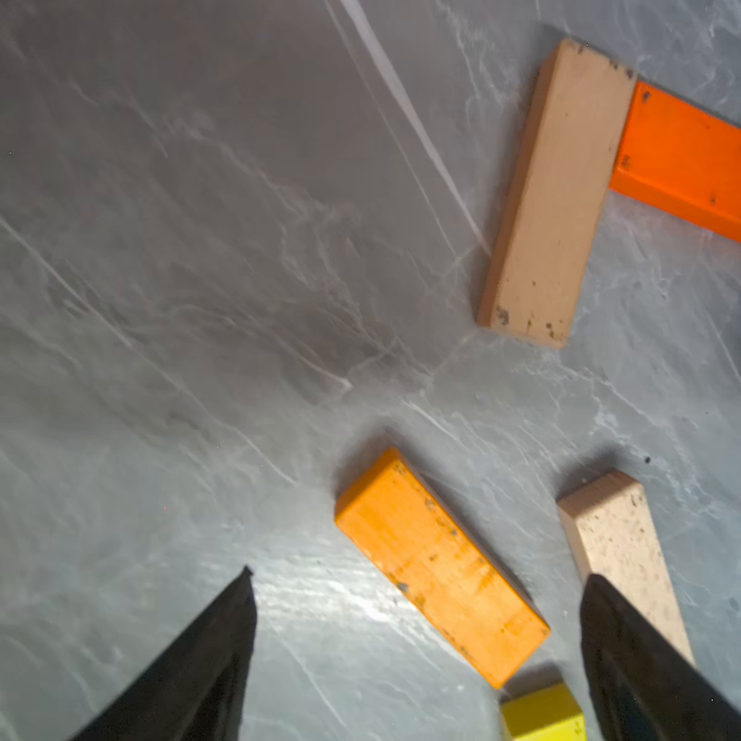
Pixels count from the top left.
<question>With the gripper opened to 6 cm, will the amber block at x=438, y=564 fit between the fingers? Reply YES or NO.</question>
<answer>YES.</answer>
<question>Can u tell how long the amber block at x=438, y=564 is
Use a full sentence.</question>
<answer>Based on the photo, the length of the amber block at x=438, y=564 is estimated at 8.9 cm.</answer>
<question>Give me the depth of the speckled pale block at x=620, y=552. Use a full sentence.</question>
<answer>From where the picture was taken, the speckled pale block at x=620, y=552 is about 15.3 cm away.</answer>
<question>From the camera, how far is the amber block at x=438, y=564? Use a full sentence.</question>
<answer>In camera coordinates, the amber block at x=438, y=564 has a depth of 14.0 cm.</answer>
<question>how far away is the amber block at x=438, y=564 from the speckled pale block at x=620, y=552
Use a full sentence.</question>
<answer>Taking depth into account, the speckled pale block at x=620, y=552 and the amber block at x=438, y=564 are 6.9 cm apart.</answer>
